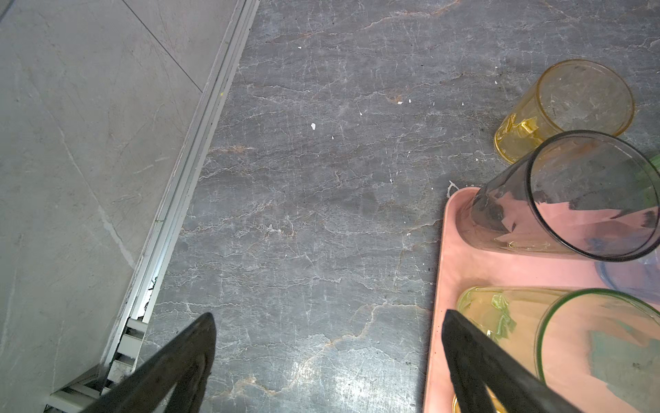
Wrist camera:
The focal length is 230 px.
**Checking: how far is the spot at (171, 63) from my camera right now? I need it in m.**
The depth is 0.355 metres.

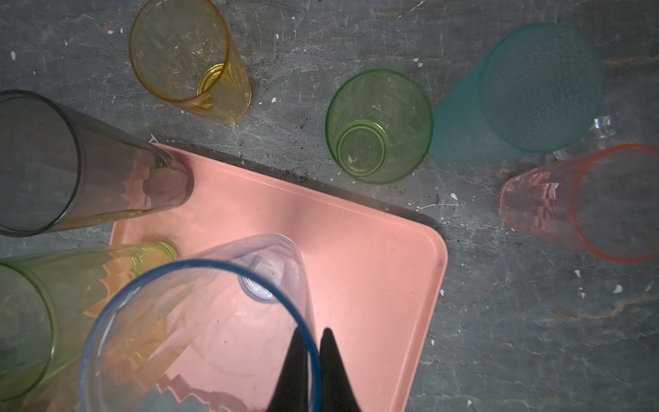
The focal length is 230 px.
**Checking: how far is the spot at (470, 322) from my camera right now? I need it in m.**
The depth is 0.269 metres.

